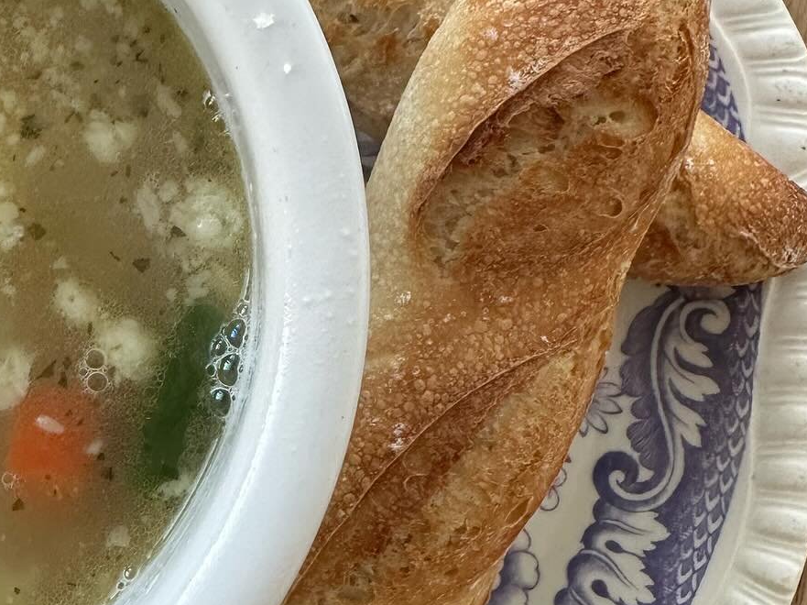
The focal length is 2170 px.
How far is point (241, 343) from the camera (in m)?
0.31
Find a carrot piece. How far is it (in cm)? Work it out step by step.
Pixel: (54, 441)
Edges: (42, 494), (65, 387)
Apparent size = sqrt((65 - 42)^2 + (494 - 387)^2) = 109 px
Actual size ≈ 1.6 cm
Distance = focal length * actual size / apparent size = 2170 * 1.6 / 109 = 31.9 cm
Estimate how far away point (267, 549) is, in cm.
28.6
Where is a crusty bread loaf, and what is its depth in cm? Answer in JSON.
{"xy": [452, 368], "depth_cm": 33.3}
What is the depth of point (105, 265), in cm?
31.7
